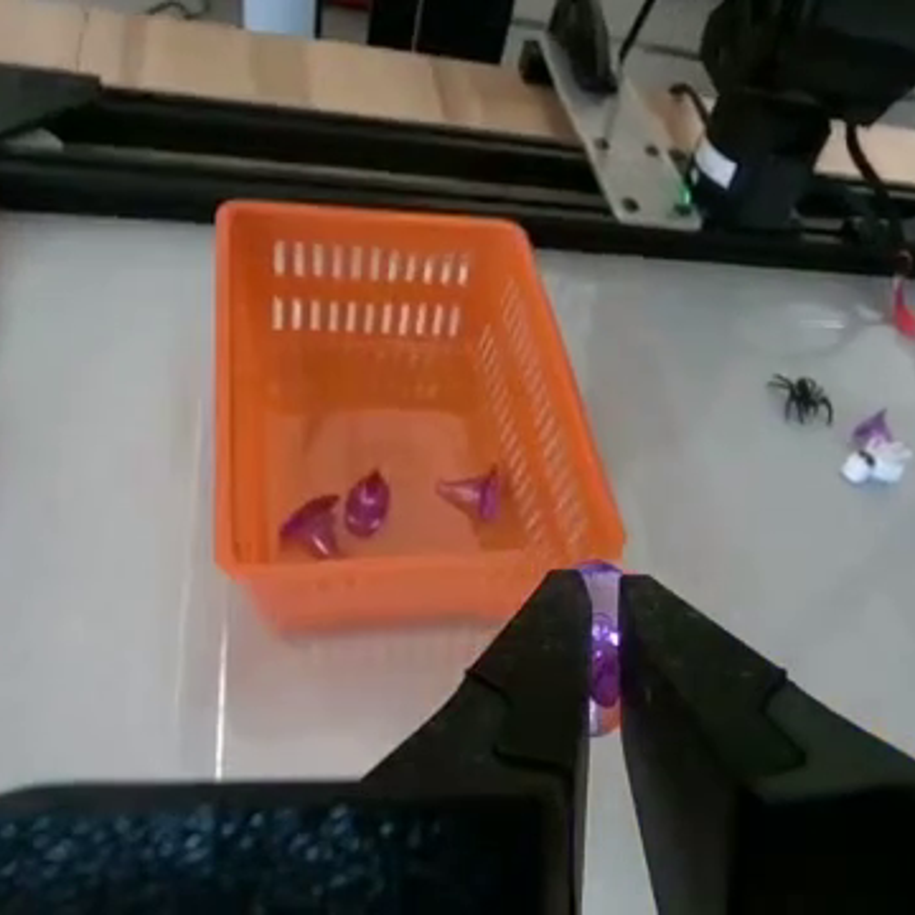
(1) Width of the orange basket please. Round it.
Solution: approx. 11 centimeters
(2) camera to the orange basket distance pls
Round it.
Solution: approx. 32 centimeters
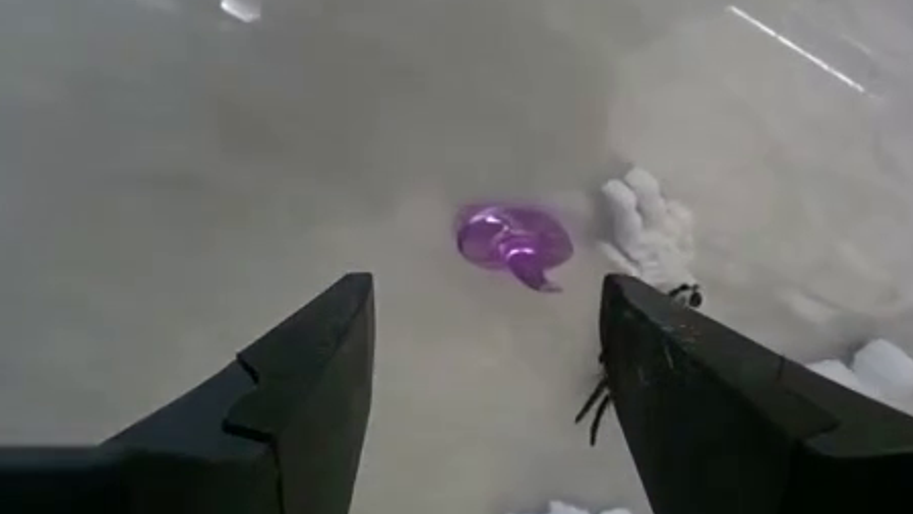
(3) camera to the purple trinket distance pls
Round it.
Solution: approx. 14 centimeters
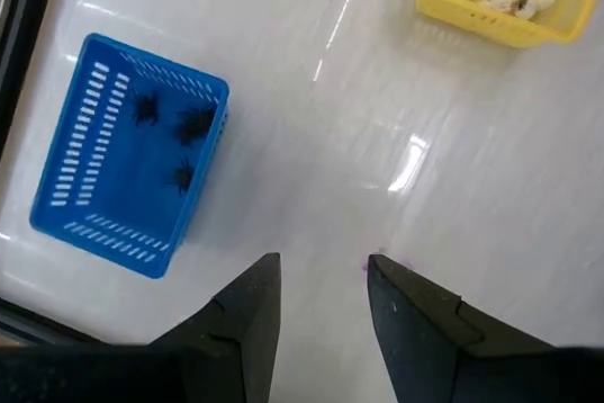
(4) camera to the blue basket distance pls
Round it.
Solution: approx. 30 centimeters
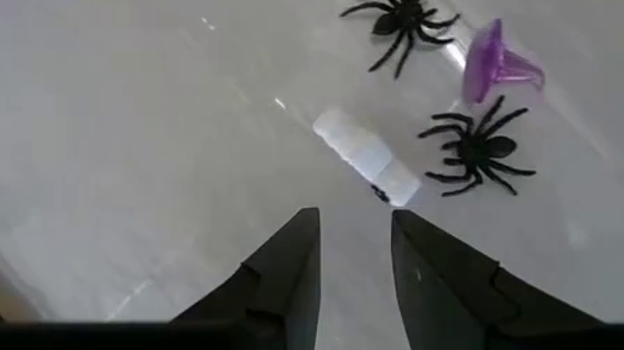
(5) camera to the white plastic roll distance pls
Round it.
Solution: approx. 14 centimeters
